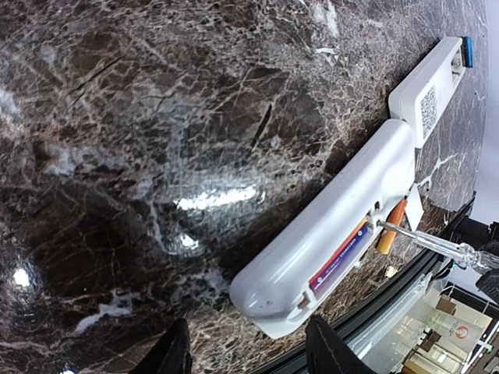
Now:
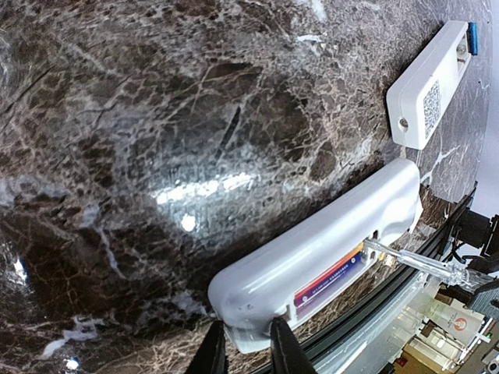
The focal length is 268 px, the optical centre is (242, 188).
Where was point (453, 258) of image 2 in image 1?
[453, 265]
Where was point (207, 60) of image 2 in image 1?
[247, 64]
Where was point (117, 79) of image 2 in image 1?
[176, 73]
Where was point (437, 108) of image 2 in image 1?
[433, 112]
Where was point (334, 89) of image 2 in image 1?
[345, 94]
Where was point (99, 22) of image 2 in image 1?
[164, 24]
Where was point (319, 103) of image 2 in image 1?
[333, 106]
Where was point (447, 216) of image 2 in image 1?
[446, 222]
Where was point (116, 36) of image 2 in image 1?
[177, 37]
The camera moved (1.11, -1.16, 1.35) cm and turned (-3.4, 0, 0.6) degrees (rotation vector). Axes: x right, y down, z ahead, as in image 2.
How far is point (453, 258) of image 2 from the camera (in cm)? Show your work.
In image 1: (453, 265)
Lens distortion: too large to triangulate
Depth ≈ 40.8 cm
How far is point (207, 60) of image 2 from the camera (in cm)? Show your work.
In image 1: (247, 64)
Lens distortion: too large to triangulate
Depth ≈ 6.8 cm
